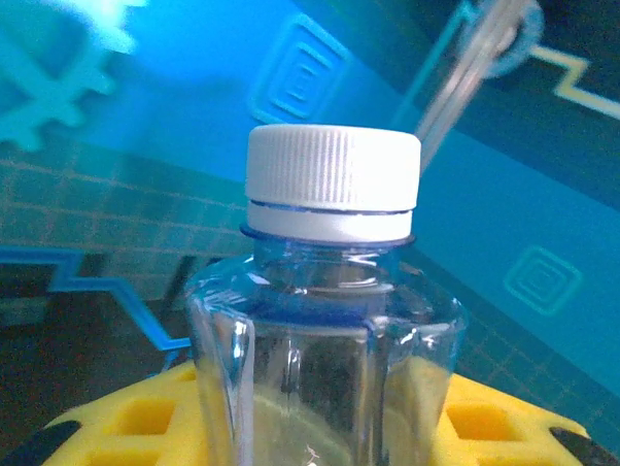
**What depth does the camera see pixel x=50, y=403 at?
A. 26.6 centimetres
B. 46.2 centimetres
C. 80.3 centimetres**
B

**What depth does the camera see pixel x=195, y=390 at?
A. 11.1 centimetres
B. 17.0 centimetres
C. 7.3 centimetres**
C

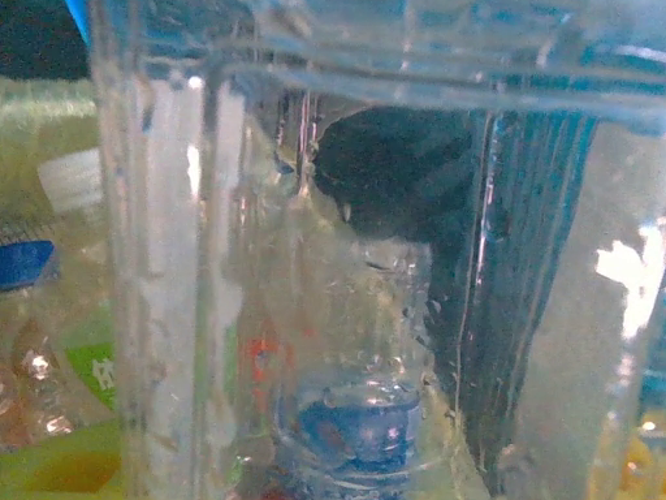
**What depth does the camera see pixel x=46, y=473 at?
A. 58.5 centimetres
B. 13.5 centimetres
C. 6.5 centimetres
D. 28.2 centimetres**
C

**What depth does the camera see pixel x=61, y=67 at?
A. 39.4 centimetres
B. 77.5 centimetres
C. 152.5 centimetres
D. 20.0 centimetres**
A

